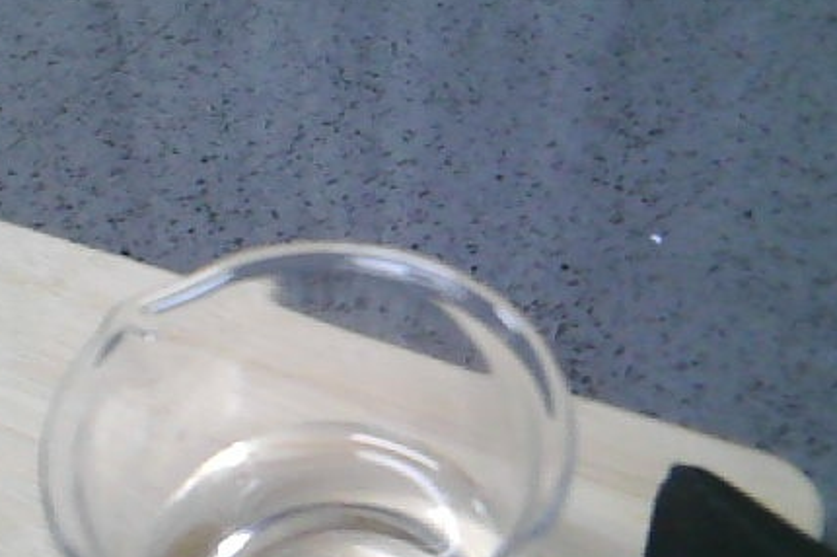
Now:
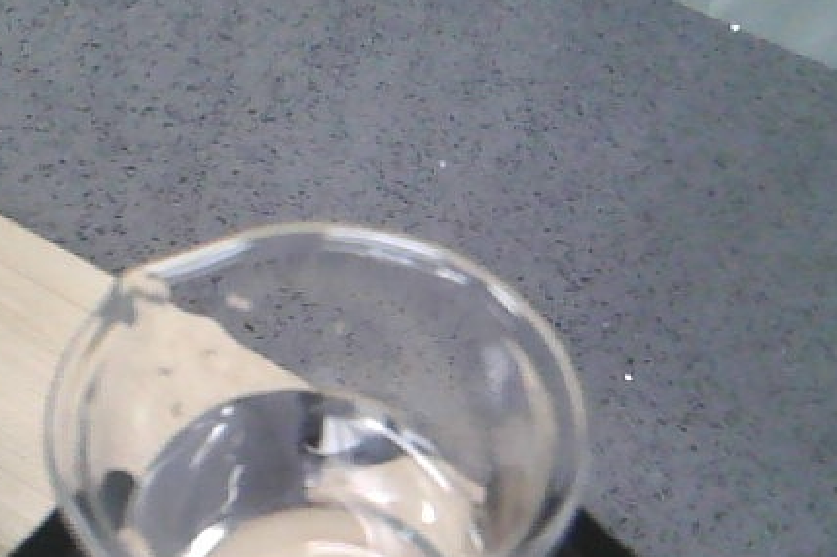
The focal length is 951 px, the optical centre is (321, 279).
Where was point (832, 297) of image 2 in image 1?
out of view
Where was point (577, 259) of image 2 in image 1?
[637, 114]
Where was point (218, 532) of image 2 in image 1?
moved
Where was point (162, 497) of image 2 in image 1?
moved
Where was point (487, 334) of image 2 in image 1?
moved
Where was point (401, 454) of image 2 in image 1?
moved
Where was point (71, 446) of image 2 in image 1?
moved
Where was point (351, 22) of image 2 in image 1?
out of view
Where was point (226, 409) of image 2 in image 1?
moved
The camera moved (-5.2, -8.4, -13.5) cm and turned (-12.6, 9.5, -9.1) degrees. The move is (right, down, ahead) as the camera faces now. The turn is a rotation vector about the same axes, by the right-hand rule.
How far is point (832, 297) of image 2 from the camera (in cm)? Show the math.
Same point in image 1: out of view, so can't triangulate
Depth ≈ 40.8 cm
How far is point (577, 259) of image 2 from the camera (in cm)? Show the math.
Same point in image 1: (637, 114)
Lens distortion: small
With the camera's turn undone = (637, 114) rotated by (12.6, -9.5, 9.1) degrees = (522, -59)
Parallax in y = -59 − 259 = -318 px
Pixels from centre = -59 − 279 = -338 px
Depth = (focal length × move down − pixels from centre × move ahead) ÷ parallax = (951 × (-8.4) − (-338) × (-13.5)) ÷ (-318) = (-7988.4 − 4563) ÷ (-318) = -12551.4 ÷ (-318) = 39.5 cm
